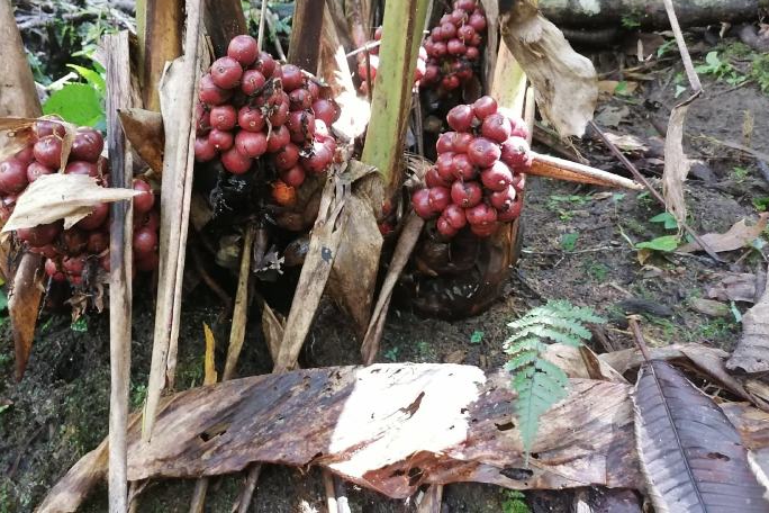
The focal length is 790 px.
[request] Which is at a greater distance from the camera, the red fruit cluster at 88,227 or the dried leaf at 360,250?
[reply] dried leaf
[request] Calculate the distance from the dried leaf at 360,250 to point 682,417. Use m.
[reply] 0.261
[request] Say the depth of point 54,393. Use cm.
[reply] 63.3
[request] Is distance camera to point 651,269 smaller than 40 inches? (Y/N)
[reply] Y.
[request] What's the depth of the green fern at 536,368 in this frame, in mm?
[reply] 549
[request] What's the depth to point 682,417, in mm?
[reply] 534
